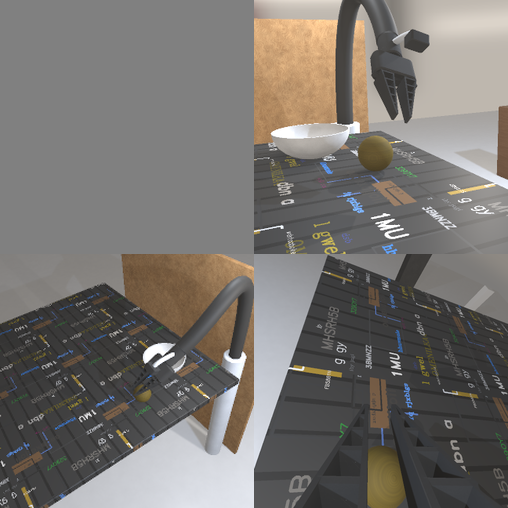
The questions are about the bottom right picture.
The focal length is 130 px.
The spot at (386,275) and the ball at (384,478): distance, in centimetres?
Somewhere around 283.8 centimetres.

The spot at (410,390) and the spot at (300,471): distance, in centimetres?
Somewhere around 23.7 centimetres.

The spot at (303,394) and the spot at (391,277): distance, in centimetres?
Somewhere around 275.6 centimetres.

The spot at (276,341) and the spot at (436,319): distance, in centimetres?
Somewhere around 112.3 centimetres.

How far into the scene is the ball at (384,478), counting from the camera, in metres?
Roughly 0.142 metres.

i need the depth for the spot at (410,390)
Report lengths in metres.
The camera is 0.302 metres from the spot at (410,390).

